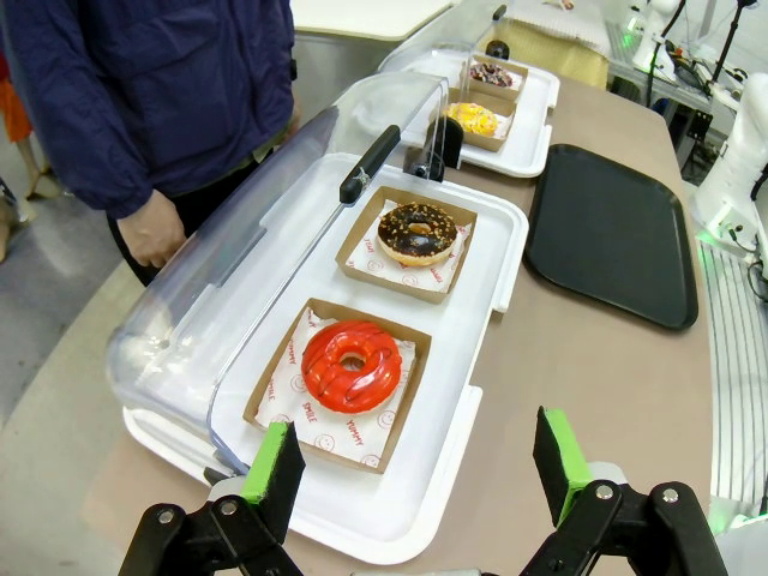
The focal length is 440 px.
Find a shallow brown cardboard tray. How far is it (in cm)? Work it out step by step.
Location: (462, 216)
Opposite edges: (352, 226), (464, 260)
Size in the image = √((464 − 352)² + (260 − 226)²) = 117 px
True size ≈ 13.8 cm
Depth = focal length × true size ÷ size in the image = 440 × 13.8 ÷ 117 = 51.9 cm
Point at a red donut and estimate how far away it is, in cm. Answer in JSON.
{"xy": [348, 390], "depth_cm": 36.7}
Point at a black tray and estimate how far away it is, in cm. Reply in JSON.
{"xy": [606, 239], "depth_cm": 56.4}
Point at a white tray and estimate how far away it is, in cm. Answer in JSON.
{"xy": [379, 519], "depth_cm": 33.1}
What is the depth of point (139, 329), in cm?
24.4
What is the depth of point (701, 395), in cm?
41.7
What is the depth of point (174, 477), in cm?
34.7
